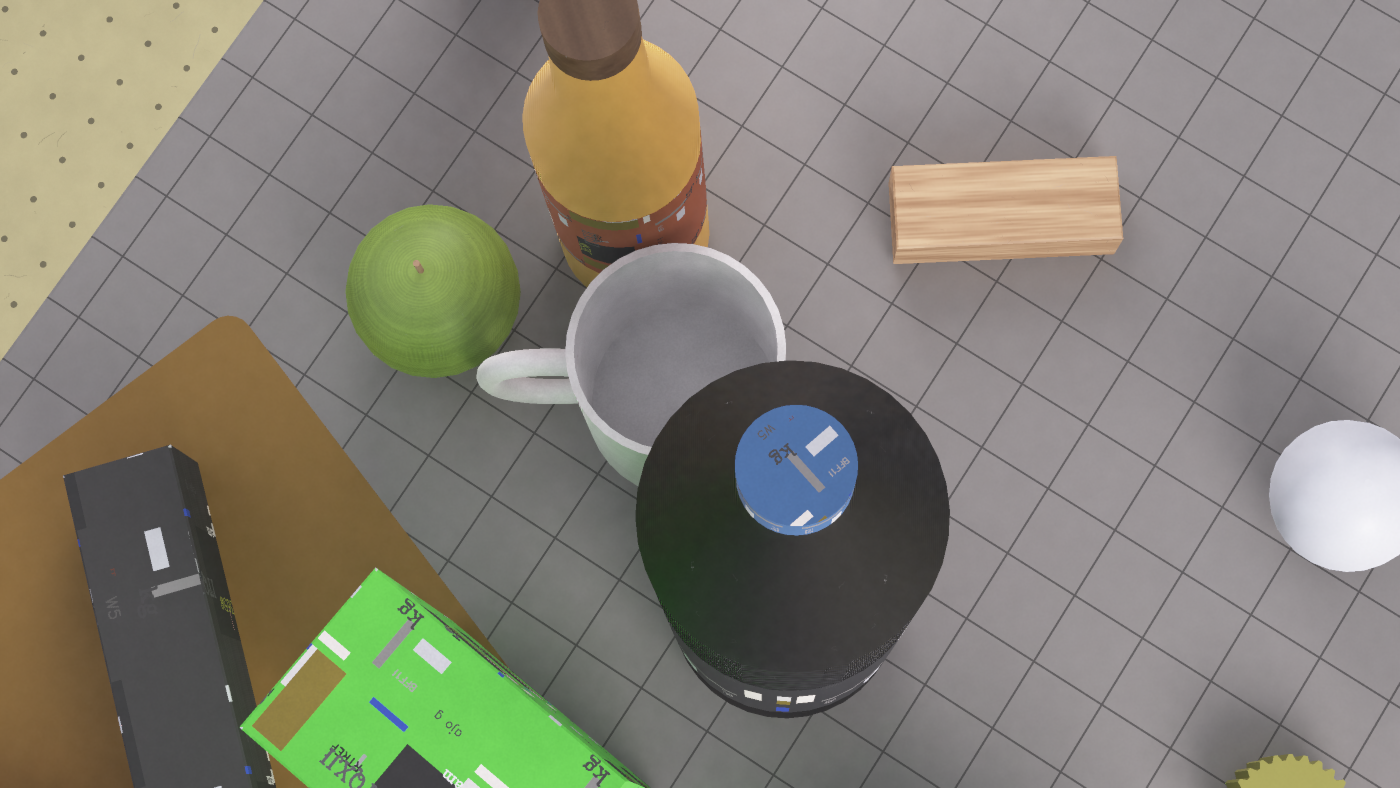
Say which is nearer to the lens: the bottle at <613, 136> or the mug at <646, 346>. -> bottle
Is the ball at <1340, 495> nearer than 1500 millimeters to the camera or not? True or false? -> True.
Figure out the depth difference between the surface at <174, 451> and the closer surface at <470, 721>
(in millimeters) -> 153
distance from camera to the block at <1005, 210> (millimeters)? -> 823
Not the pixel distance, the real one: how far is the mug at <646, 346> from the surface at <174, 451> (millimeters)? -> 186
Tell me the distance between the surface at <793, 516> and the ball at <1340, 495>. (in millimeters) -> 329
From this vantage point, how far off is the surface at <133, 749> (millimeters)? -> 772
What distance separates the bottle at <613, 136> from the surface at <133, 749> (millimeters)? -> 294
